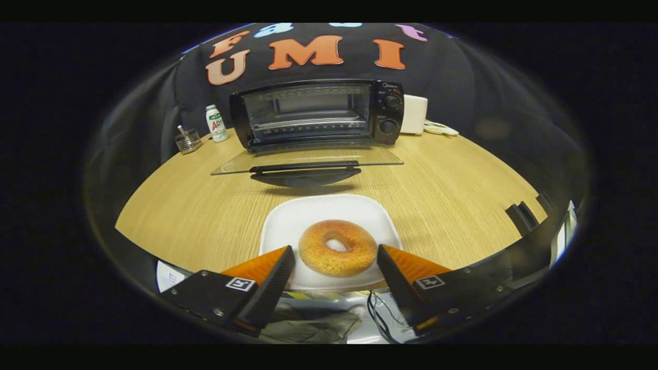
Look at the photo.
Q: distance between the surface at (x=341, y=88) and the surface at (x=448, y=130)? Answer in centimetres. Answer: 44.9 centimetres
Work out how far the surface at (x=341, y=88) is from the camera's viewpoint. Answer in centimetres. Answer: 31.1 centimetres
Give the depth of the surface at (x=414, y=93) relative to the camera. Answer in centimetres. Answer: 77.4 centimetres
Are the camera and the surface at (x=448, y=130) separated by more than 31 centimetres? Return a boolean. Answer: True
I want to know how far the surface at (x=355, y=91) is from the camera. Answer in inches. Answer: 12.6 inches
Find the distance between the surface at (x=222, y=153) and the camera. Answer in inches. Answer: 17.7 inches
